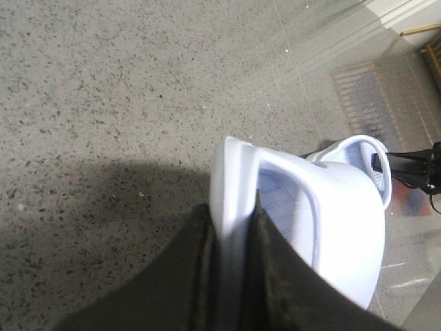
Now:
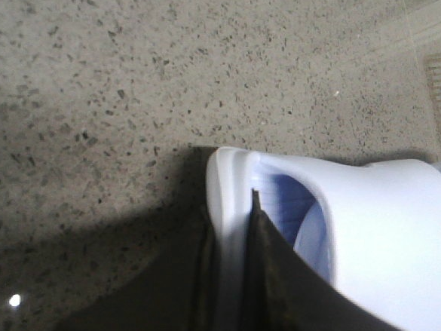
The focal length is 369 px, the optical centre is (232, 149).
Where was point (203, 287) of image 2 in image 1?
on the gripper
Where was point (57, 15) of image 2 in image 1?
[88, 135]
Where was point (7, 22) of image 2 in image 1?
[67, 146]
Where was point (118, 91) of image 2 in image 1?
[125, 169]
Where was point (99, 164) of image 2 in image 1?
[123, 212]
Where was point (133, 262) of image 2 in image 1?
[150, 261]
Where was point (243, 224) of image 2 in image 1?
moved
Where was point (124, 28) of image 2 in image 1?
[121, 132]
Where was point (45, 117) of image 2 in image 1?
[94, 192]
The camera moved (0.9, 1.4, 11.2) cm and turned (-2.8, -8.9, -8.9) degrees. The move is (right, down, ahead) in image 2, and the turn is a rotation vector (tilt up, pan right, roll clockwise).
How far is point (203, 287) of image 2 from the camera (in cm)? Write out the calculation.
Match in image 1: it moves with the camera, so can't triangulate
Depth ≈ 8.7 cm
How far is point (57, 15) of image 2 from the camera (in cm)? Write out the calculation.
Match in image 1: (88, 135)
Lens distortion: small
With the camera's turn undone = (88, 135) rotated by (2.8, 8.9, 8.9) degrees = (155, 101)
Disparity in x = 155 - 57 = 98 px
Pixels from centre = 155 - 232 = -77 px
Depth = (focal length · move right - pixels from centre · move ahead) / disparity = (369 · 0.9 - (-77) · 11.2) / 98 = (332.1 - (-862.4)) / 98 = 1194.5 / 98 = 12.2 cm
